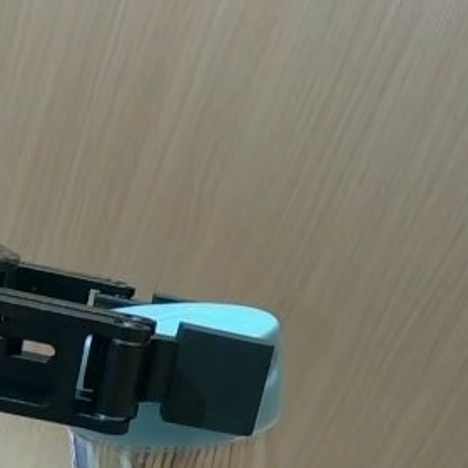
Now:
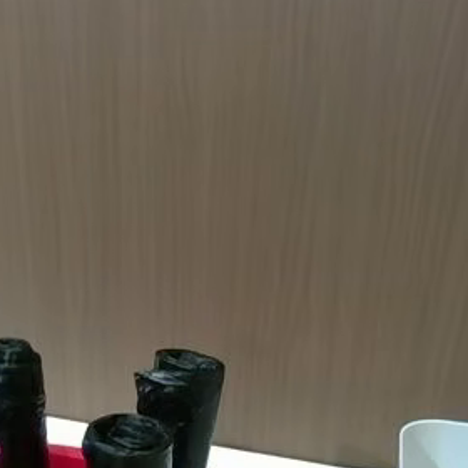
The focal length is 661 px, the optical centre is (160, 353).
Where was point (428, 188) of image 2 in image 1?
[395, 368]
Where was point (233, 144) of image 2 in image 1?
[229, 261]
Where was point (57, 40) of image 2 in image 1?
[92, 99]
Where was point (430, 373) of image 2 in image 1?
out of view
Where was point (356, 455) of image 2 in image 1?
out of view
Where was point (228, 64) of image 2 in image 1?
[250, 187]
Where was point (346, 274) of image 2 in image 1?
[294, 419]
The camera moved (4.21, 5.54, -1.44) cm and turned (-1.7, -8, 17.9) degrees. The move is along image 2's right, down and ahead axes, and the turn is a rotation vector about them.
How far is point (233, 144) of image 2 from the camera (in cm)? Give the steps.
In image 1: (229, 261)
Lens distortion: small
With the camera's turn undone = (229, 261) rotated by (1.7, 8, -17.9) degrees = (287, 207)
Parallax in y = 207 - 144 = 63 px
Pixels from centre = 207 - 353 = -146 px
Depth = (focal length * move down - pixels from centre * move ahead) / parallax = (661 * 5.54 - (-146) * (-1.44)) / 63 = (3661.94 - 210.24) / 63 = 3451.7 / 63 = 54.8 cm
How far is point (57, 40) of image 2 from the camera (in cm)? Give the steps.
In image 1: (92, 99)
Lens distortion: small
With the camera's turn undone = (92, 99) rotated by (1.7, 8, -17.9) degrees = (105, 99)
Parallax in y = 99 - 40 = 59 px
Pixels from centre = 99 - 353 = -254 px
Depth = (focal length * move down - pixels from centre * move ahead) / parallax = (661 * 5.54 - (-254) * (-1.44)) / 59 = (3661.94 - 365.76) / 59 = 3296.18 / 59 = 55.9 cm
